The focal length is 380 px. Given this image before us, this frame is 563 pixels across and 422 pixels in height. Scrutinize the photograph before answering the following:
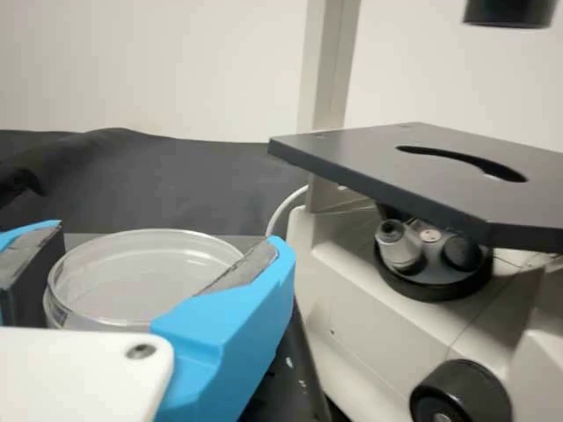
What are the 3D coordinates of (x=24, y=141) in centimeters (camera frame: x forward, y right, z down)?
(95.3, -63.4, -17.0)

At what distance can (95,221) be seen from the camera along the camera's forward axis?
541mm

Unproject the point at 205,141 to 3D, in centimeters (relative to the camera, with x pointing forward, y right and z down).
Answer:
(105.9, -21.2, -19.1)

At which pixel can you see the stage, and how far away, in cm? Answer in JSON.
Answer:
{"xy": [422, 180], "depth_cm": 20.2}

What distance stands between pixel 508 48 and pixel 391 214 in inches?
26.74

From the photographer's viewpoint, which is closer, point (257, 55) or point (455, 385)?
point (455, 385)

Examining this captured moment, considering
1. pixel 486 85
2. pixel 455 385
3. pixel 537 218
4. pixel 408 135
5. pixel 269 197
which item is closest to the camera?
pixel 537 218

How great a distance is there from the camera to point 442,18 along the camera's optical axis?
0.834 metres

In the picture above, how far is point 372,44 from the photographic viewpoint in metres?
0.930

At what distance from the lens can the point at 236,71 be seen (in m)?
1.025

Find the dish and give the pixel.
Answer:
(142, 275)

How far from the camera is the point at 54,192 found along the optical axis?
0.616 metres

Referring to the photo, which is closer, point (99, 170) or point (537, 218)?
point (537, 218)

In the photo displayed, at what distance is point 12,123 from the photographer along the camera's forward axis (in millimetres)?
1064

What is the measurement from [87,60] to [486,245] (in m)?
1.108

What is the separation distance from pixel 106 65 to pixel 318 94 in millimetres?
892

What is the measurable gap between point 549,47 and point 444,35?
211 millimetres

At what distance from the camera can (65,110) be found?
3.467 ft

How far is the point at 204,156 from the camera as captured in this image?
902mm
